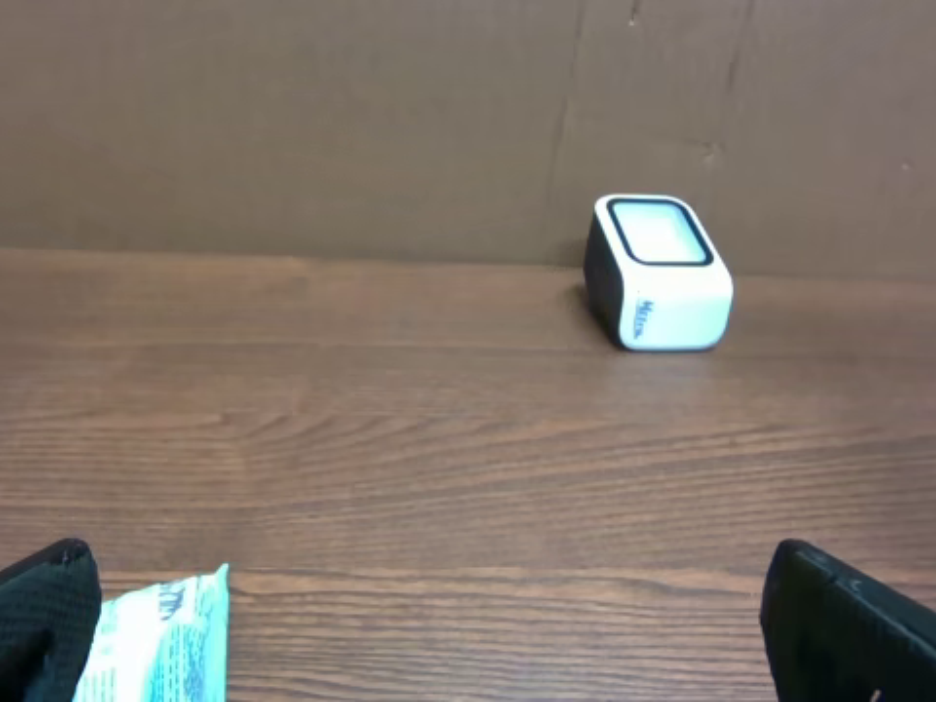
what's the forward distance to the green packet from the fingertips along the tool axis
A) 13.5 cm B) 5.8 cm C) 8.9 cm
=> C
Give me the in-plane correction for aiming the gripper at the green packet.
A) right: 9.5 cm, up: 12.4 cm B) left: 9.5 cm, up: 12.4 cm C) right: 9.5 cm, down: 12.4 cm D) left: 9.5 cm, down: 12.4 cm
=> D
